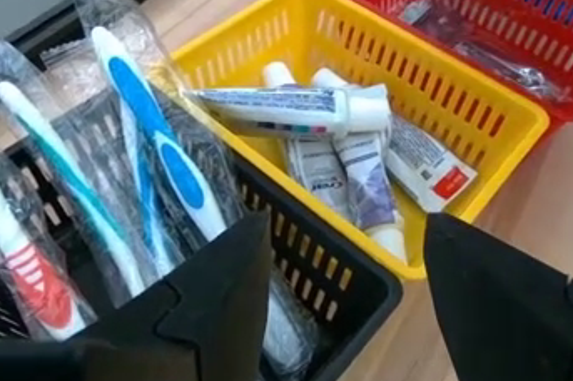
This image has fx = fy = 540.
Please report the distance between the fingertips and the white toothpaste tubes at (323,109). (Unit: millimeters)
148 mm
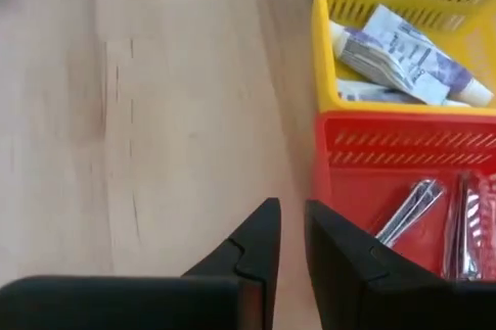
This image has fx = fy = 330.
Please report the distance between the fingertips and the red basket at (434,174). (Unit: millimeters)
154 mm
